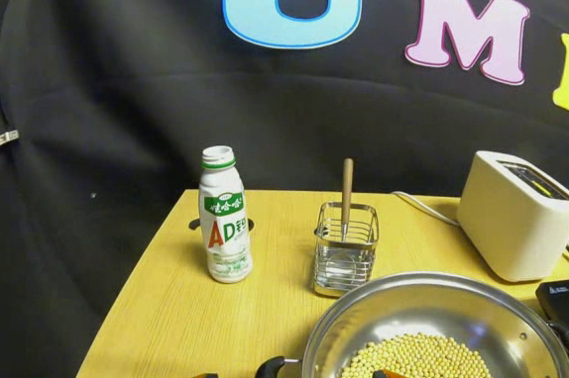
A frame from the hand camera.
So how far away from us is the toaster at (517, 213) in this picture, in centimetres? I'd say 39.4 cm.
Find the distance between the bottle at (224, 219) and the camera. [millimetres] The camera is 358 mm from the bottle at (224, 219).
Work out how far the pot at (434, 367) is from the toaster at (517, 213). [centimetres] Close to 28.3 cm.
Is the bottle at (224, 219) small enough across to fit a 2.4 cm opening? no
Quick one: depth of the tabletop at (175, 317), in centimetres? The camera is 35.8 cm from the tabletop at (175, 317).
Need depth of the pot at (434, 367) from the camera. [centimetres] That's 29.3 cm.
